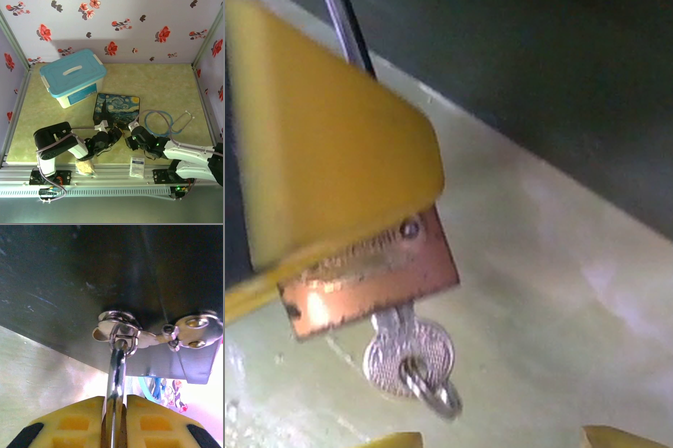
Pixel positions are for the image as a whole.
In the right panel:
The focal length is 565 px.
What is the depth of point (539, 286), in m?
0.135
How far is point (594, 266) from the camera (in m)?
0.134
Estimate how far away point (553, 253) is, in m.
0.136
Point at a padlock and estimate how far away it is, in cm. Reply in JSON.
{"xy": [371, 276], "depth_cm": 9.4}
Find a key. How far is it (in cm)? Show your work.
Pixel: (407, 354)
Edge pixels: (401, 396), (435, 322)
Span in the image = √((435 − 401)² + (396 − 322)²) = 81 px
Actual span ≈ 1.4 cm
Distance from the camera = focal length × actual span ÷ span in the image = 565 × 1.4 ÷ 81 = 9.8 cm
